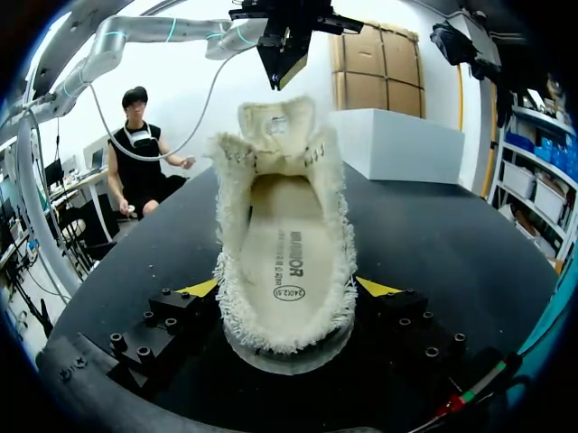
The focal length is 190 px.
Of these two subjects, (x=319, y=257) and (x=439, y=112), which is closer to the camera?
(x=319, y=257)

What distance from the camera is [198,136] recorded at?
1.426m

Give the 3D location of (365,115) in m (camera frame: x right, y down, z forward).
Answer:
(0.150, -0.200, 0.326)

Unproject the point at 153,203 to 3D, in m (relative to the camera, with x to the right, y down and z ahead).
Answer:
(-0.842, -0.068, 0.952)

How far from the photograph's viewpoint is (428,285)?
118mm

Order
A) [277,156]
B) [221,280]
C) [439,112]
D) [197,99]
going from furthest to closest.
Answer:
1. [197,99]
2. [439,112]
3. [277,156]
4. [221,280]

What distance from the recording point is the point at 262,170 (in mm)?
181

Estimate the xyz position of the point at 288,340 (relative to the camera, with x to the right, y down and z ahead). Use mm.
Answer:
(-1, 54, 69)

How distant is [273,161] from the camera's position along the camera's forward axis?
6.96 inches

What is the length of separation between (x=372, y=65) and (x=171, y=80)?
1.702m

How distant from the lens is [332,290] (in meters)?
0.084

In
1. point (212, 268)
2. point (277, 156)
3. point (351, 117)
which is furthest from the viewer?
point (351, 117)

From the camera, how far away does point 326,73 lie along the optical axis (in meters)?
1.191

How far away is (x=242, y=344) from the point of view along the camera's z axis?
2.75 inches

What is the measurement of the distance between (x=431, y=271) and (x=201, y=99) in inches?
69.40

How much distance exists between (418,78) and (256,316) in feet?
6.158

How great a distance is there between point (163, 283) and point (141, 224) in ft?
0.486

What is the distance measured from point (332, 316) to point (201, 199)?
27.0cm

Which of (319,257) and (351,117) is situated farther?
(351,117)

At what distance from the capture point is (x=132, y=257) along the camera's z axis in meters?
0.151

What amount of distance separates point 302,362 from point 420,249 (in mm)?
158

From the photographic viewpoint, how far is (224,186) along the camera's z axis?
0.383 ft

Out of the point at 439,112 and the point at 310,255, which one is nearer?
the point at 310,255
